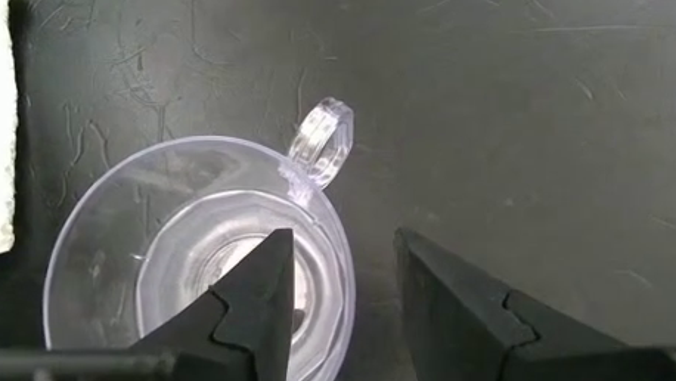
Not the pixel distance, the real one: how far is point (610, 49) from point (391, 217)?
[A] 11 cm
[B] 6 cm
A

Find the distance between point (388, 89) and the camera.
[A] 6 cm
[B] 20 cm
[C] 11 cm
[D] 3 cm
B

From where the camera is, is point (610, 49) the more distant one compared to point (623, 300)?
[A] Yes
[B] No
A

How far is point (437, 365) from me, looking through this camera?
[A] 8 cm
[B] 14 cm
A

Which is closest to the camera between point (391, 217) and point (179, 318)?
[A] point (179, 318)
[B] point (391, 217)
A

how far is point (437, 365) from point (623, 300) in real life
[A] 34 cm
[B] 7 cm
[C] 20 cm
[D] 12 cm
D

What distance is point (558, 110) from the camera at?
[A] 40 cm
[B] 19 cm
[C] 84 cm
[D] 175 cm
B

